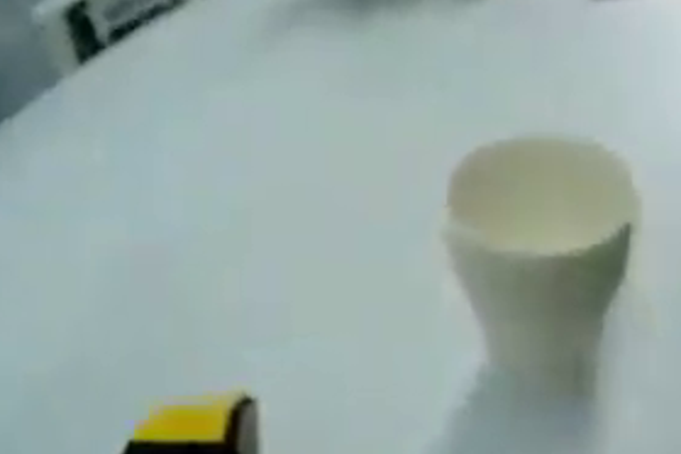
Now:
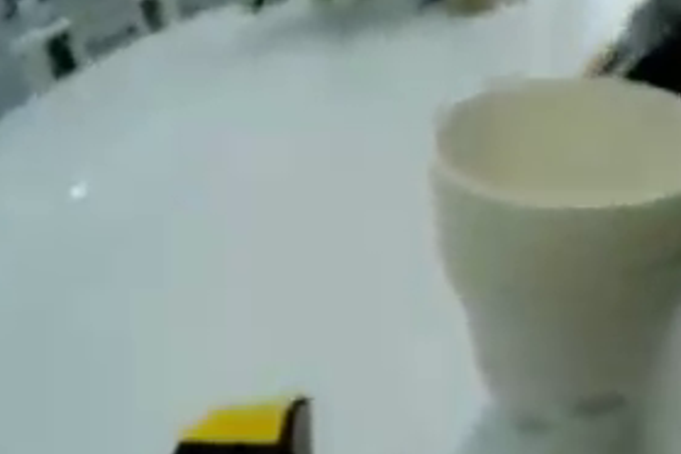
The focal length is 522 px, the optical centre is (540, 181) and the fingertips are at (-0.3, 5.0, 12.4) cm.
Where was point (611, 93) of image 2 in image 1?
[572, 151]
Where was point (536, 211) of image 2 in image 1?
[511, 255]
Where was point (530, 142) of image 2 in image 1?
[514, 195]
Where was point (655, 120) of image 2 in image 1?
[598, 176]
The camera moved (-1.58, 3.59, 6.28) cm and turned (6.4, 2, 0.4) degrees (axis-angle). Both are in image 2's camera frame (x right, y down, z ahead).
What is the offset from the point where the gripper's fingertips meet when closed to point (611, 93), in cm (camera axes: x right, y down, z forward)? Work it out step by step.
Same point in image 1: (572, 151)
Lens distortion: small
Corrected for the turn = (572, 151) rotated by (-6.4, -2, -0.4) degrees = (554, 209)
Parallax in y = 209 - 93 = 116 px
Pixels from centre = 209 - 181 = 28 px
Depth = (focal length * move down - pixels from centre * move ahead) / parallax = (522 * 3.59 - 28 * 6.28) / 116 = (1873.98 - 175.84) / 116 = 1698.14 / 116 = 14.6 cm
Right of the camera = (x - centre x) * depth / focal length = (611 - 540) * 14.6 / 522 = 2.0 cm
Down from the camera = (y - centre y) * depth / focal length = (93 - 181) * 14.6 / 522 = -2.5 cm
Offset = (right, down, depth) - fingertips = (2.0, -2.5, 14.6) - (-0.3, 5.0, 12.4) = (2.3, -7.5, 2.2) cm
Between the fingers? no
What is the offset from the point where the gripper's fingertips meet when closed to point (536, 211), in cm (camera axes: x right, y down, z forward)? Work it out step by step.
Same point in image 1: (511, 255)
Lens distortion: small
Corrected for the turn = (511, 255) rotated by (-6.4, -2, -0.4) degrees = (493, 316)
Parallax in y = 316 - 211 = 105 px
Pixels from centre = 316 - 181 = 135 px
Depth = (focal length * move down - pixels from centre * move ahead) / parallax = (522 * 3.59 - 135 * 6.28) / 105 = (1873.98 - 847.8) / 105 = 1026.18 / 105 = 9.8 cm
Right of the camera = (x - centre x) * depth / focal length = (536 - 540) * 9.8 / 522 = -0.1 cm
Down from the camera = (y - centre y) * depth / focal length = (211 - 181) * 9.8 / 522 = 0.6 cm
Offset = (right, down, depth) - fingertips = (-0.1, 0.6, 9.8) - (-0.3, 5.0, 12.4) = (0.2, -4.4, -2.6) cm
Between the fingers? no
